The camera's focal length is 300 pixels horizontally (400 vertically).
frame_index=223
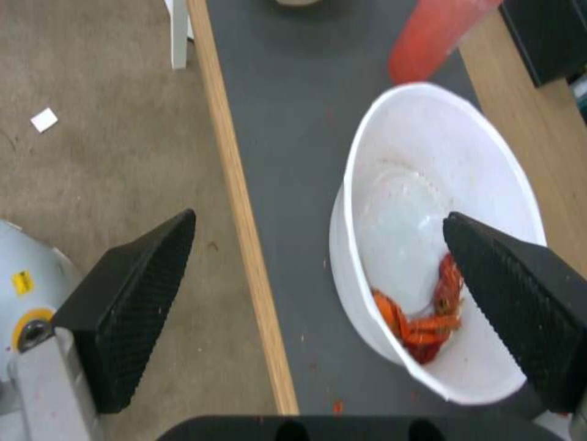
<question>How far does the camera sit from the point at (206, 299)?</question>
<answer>105.1 cm.</answer>
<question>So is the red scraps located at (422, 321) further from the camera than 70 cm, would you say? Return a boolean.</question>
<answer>False</answer>
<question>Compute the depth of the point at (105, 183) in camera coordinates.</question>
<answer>103.6 cm.</answer>
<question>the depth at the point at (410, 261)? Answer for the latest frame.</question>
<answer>36.6 cm.</answer>
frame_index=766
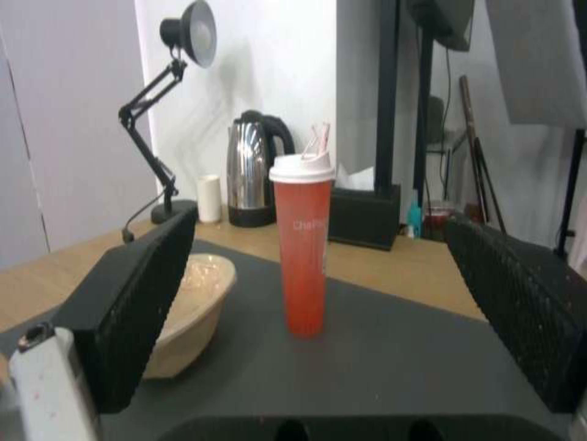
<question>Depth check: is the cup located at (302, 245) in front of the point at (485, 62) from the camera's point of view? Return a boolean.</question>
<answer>True</answer>
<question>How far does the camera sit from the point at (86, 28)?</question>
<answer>105.5 cm.</answer>
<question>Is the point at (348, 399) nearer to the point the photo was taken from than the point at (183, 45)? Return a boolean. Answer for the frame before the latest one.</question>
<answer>True</answer>
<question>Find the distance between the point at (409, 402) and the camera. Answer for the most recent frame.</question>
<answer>32.6 cm.</answer>
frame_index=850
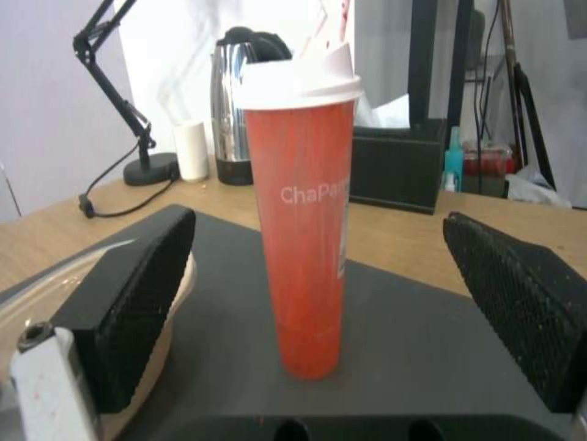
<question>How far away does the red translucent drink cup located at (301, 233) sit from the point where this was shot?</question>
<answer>20.3 cm.</answer>
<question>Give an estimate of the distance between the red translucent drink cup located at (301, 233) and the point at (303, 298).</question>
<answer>4.2 cm.</answer>
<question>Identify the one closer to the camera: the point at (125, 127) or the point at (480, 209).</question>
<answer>The point at (480, 209).</answer>
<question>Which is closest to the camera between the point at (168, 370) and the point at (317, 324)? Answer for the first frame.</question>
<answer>The point at (317, 324).</answer>
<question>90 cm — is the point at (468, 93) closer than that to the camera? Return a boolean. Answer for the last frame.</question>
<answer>False</answer>
